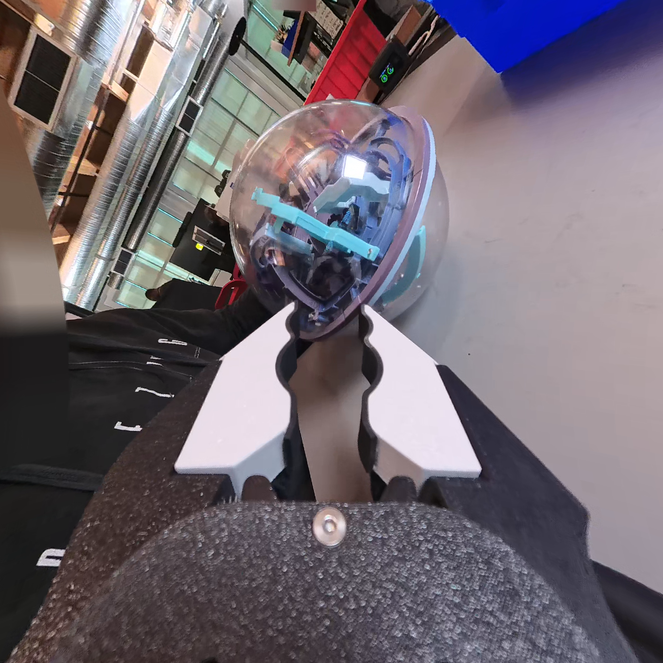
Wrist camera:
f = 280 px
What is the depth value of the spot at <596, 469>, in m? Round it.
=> 0.10
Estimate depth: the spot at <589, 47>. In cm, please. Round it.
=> 19
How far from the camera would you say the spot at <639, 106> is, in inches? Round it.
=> 6
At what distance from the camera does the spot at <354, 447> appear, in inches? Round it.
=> 8
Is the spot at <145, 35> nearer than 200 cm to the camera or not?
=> No
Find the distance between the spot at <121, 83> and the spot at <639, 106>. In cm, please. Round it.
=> 643
